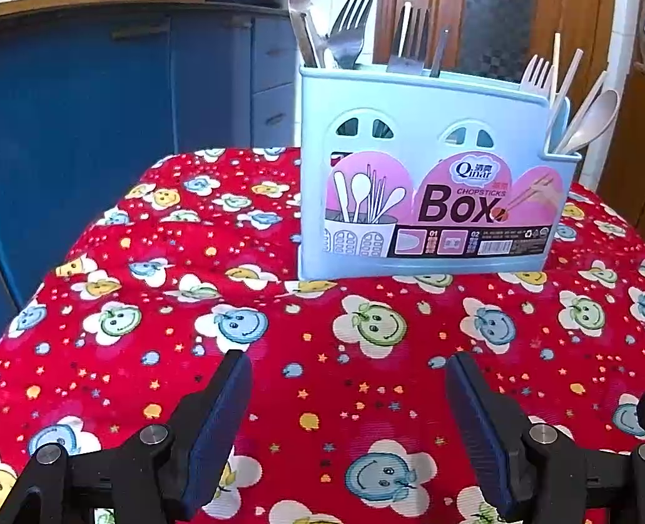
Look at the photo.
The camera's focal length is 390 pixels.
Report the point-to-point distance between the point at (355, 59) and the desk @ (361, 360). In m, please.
Roughly 0.185 m.

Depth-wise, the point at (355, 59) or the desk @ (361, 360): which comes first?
The desk @ (361, 360).

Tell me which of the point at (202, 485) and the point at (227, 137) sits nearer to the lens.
The point at (202, 485).

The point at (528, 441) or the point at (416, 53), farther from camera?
The point at (416, 53).

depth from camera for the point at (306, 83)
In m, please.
Roughly 0.191 m.

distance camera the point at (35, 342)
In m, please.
Roughly 0.181 m.

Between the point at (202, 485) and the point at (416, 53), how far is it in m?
Roughly 0.229 m.

